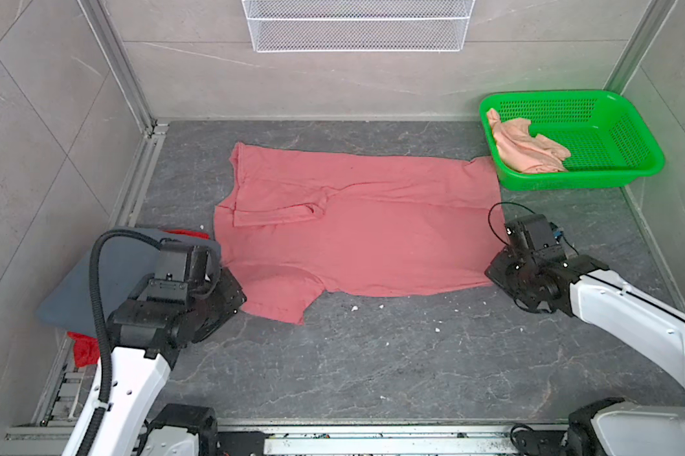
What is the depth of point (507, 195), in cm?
107.8
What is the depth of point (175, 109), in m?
1.252
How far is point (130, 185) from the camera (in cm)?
116.2
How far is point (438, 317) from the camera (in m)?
0.902
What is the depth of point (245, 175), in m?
1.102
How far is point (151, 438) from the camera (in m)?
0.622
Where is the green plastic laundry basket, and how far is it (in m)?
(537, 141), 1.133 m
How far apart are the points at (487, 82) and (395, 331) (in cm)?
64.7
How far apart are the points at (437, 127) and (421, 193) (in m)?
0.222
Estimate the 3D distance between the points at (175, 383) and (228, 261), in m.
0.236
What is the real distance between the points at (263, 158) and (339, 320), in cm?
43.9
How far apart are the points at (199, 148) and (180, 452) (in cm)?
71.7
